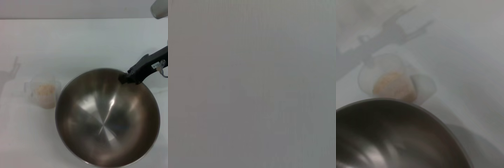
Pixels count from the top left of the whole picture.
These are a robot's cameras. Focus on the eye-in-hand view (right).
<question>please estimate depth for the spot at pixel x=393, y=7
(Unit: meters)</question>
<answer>Maybe 0.476 m.</answer>
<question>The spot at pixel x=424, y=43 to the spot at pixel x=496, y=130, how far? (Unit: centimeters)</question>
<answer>That's roughly 20.4 cm.</answer>
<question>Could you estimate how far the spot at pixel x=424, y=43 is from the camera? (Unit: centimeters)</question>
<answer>40.3 cm, roughly.</answer>
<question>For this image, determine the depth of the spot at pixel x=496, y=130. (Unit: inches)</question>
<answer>I'd say 11.4 in.</answer>
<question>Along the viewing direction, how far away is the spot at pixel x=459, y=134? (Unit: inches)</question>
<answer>11.8 in from the camera.</answer>
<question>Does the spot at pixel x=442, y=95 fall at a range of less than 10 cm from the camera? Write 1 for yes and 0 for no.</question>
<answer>0</answer>
